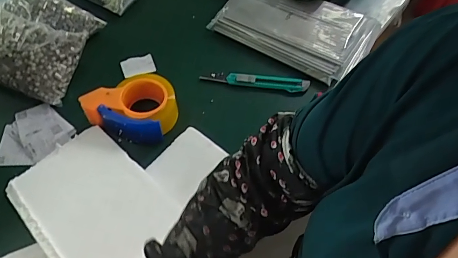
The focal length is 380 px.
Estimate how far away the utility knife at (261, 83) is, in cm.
69.0
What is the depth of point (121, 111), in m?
0.605
